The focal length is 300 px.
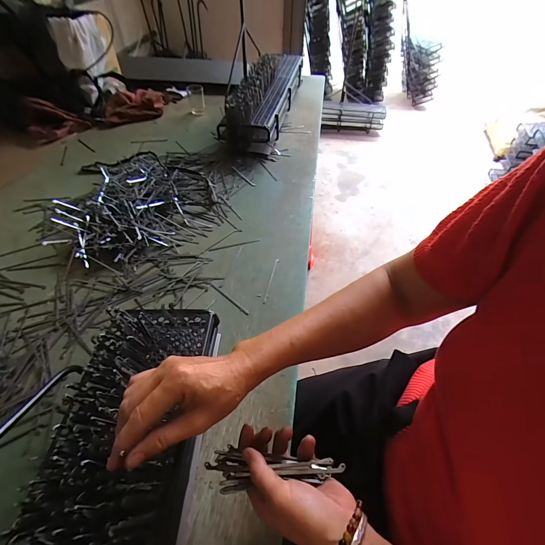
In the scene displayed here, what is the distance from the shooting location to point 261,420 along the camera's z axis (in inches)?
16.24

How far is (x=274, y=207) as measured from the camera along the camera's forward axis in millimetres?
715

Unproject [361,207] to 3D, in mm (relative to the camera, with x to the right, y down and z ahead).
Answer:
(523, -381, 1772)

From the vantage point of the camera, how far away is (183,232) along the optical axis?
658 millimetres

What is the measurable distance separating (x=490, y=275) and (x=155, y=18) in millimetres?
2177

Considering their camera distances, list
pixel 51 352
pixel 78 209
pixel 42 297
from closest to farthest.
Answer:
pixel 51 352 → pixel 42 297 → pixel 78 209

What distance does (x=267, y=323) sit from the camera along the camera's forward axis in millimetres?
514

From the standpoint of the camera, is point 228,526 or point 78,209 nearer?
point 228,526

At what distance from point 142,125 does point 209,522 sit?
1.052m

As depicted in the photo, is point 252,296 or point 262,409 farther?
point 252,296

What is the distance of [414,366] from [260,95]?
34.20 inches

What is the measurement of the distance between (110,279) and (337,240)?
119.4 centimetres

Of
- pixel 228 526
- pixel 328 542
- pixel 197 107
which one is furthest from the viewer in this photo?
pixel 197 107

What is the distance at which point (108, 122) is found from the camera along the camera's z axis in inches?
39.50

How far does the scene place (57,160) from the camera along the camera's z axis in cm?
86.4

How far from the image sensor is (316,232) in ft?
5.201

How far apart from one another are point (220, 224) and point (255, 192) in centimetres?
15.0

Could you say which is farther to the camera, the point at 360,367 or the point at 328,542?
the point at 360,367

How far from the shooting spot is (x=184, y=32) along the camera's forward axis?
5.535 feet

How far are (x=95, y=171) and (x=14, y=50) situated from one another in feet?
1.810

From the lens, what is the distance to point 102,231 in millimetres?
611

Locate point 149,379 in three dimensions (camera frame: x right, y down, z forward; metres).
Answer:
(-0.107, 0.093, 0.261)

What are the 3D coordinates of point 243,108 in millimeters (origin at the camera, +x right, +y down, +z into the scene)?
(-79, -442, 811)
